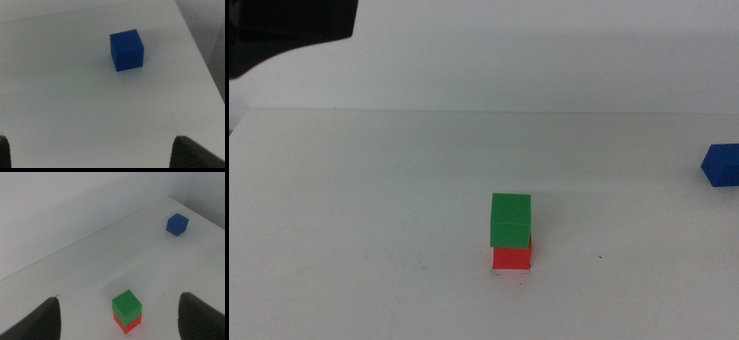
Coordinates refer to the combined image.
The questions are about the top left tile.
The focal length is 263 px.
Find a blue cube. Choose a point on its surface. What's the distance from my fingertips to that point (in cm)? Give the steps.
Where the fingertips would meet: at (90, 155), depth: about 11.9 cm
Blue cube: at (126, 50), depth: about 46.6 cm
Forward = object depth - fingertip depth = 46.6 - 11.9 = 34.7 cm
Right of the fingertips: about 8.3 cm
Down from the fingertips: about -9.4 cm
Total distance = sqrt(forward^2 + right^2 + down^2) = sqrt(34.7^2 + 8.3^2 + (-9.4)^2) = 36.9 cm
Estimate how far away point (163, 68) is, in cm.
49.5
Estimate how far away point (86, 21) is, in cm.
60.8
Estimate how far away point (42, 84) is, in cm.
51.7
